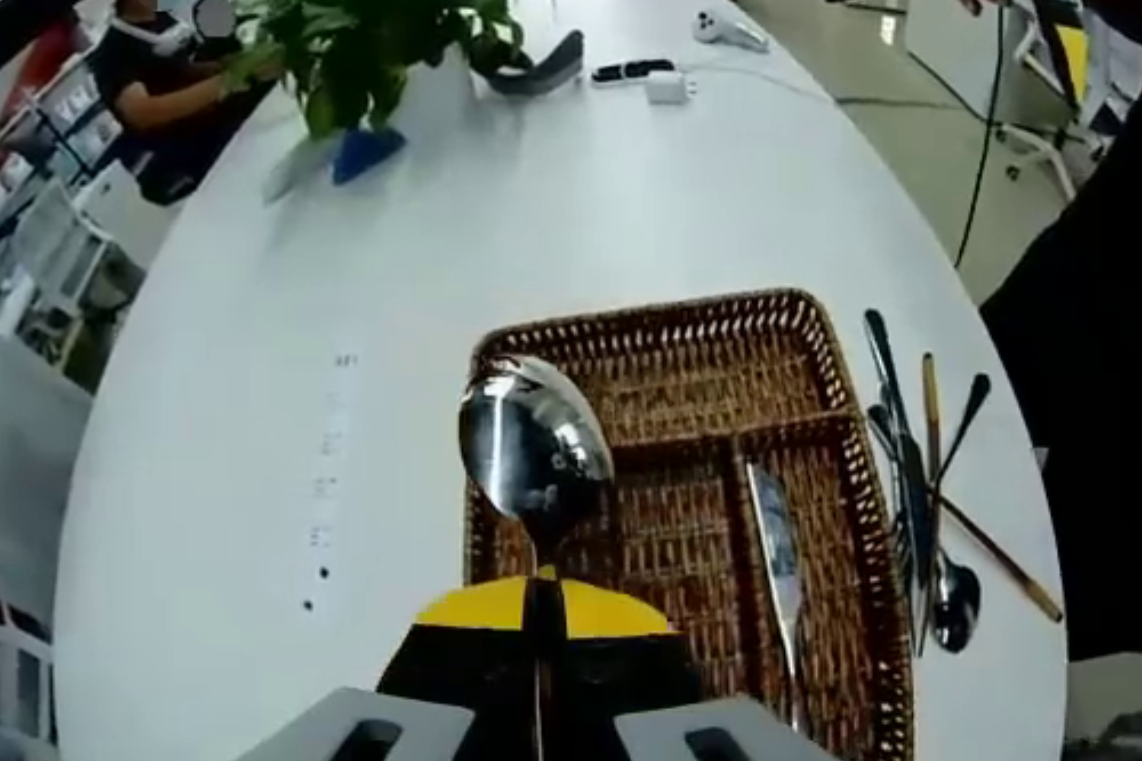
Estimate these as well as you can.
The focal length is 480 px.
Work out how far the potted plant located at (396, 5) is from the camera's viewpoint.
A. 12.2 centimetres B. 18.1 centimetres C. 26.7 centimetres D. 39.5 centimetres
D
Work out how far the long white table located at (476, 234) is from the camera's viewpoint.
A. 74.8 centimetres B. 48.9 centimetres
B
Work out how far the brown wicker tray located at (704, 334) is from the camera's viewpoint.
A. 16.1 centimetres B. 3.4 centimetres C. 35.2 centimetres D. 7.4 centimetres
C
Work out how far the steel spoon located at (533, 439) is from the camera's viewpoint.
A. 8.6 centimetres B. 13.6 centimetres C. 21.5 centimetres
B
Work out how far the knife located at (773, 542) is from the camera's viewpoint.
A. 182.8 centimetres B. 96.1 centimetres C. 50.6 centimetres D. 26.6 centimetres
D
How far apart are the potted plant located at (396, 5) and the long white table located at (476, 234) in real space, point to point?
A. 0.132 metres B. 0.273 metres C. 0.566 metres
B
